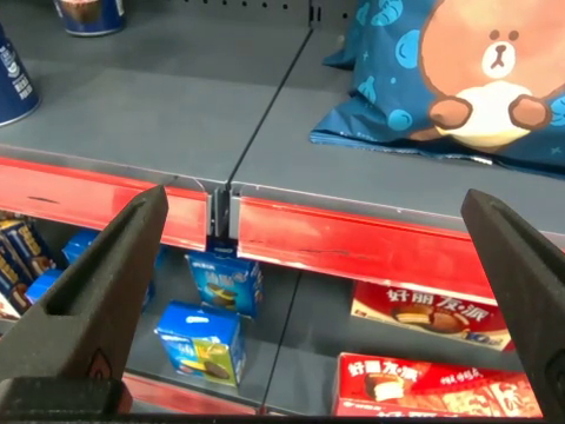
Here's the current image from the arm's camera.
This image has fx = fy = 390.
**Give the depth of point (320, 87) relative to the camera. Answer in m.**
Roughly 0.344 m.

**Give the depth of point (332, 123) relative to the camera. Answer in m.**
Roughly 0.280 m.

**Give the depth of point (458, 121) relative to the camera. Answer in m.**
Roughly 0.230 m.

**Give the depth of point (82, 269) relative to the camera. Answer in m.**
Roughly 0.086 m.

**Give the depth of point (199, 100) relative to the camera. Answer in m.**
Roughly 0.332 m.

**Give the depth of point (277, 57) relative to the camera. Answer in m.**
Roughly 0.394 m.

